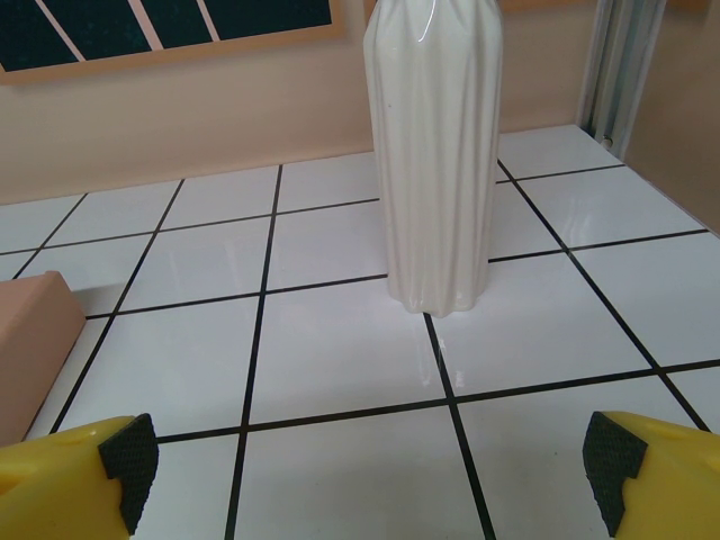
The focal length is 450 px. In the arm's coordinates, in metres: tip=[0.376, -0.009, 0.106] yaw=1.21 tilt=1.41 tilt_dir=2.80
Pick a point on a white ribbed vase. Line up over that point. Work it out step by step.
White ribbed vase: pixel (433, 51)
Where the gripper would land: below the image
Gap right in the image: about 0.033 m
Gap up in the image: about 0.129 m
Image right, in the arm's axes = (cos(yaw), sin(yaw)) = (cos(1.21), sin(1.21)) = (0.353, 0.936)
Image up, in the arm's axes = (-sin(yaw), cos(yaw)) = (-0.936, 0.353)
Move = gap right * image right + gap up * image up = 0.033 * (0.353, 0.936) + 0.129 * (-0.936, 0.353) = (-0.109, 0.076) m
Goal = tip + move = (0.376, -0.009) + (-0.109, 0.076) = (0.267, 0.067) m
Distance to move = sqrt((-0.109)^2 + 0.076^2) = 0.133 m
Lined up to begin with (within 0.02 m)? 0.133 >= 0.02, so no
